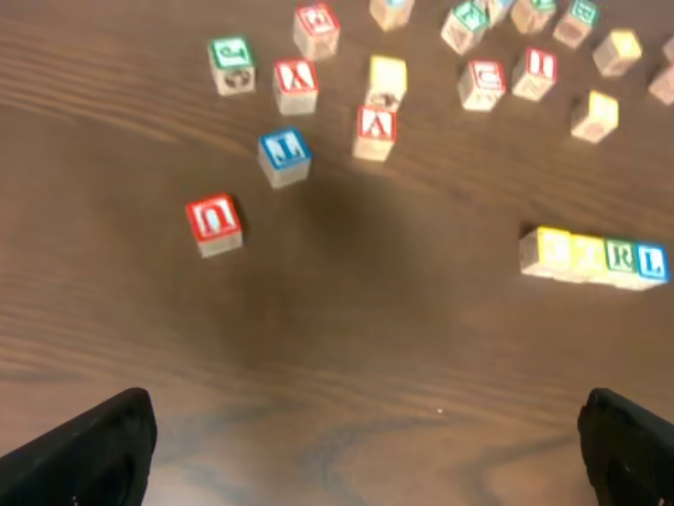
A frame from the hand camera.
closer to viewer the surface at x=115, y=61 vs the surface at x=423, y=44:
the surface at x=115, y=61
camera range to the surface at x=448, y=217:
38 centimetres
nearer item, the surface at x=562, y=463 vs the surface at x=524, y=79:
the surface at x=562, y=463
